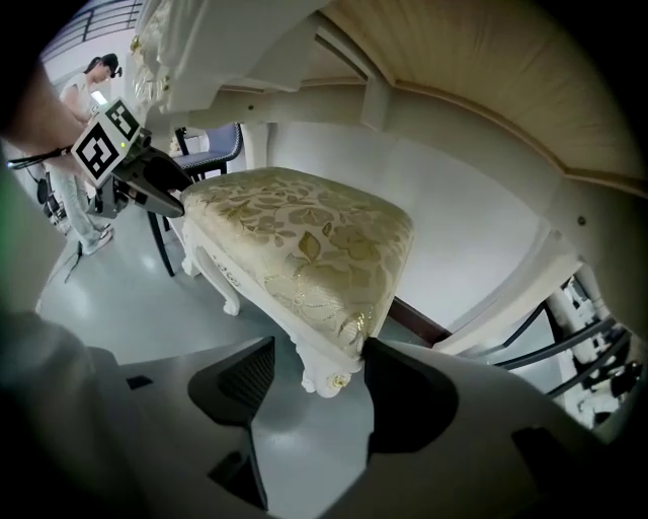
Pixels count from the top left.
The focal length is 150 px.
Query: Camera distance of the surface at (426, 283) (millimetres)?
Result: 437 millimetres.
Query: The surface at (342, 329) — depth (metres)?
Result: 0.086 metres.
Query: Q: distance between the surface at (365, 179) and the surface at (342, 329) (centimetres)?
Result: 43.8 centimetres.
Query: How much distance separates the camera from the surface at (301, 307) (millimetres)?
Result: 96 millimetres.
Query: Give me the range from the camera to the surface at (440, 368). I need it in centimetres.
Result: 4.2 centimetres.
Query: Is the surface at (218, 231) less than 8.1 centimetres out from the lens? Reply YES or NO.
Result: NO.
